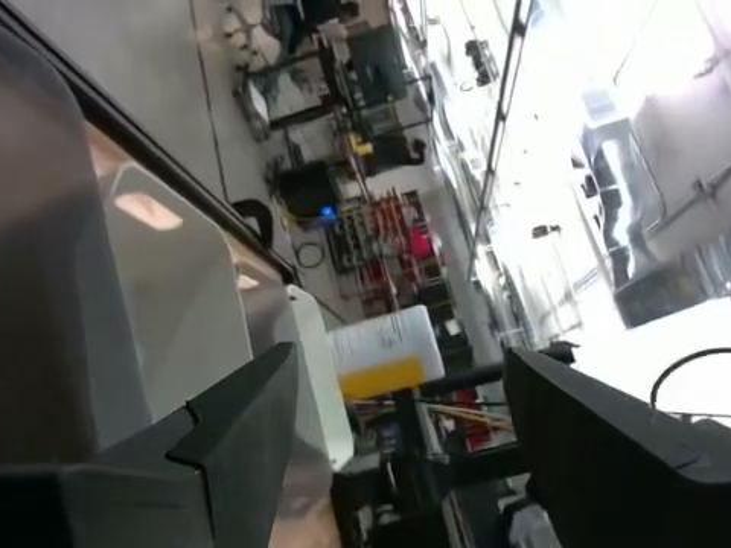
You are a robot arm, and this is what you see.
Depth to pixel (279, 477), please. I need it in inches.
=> It's 3.5 in away.
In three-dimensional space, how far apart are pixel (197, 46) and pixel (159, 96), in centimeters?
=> ~95.3 cm
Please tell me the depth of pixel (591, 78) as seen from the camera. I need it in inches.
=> 159.5 in or so.
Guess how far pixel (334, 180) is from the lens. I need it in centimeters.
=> Close to 405.2 cm.
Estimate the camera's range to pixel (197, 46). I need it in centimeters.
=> Approximately 335.2 cm.
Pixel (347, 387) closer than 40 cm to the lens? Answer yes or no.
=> No
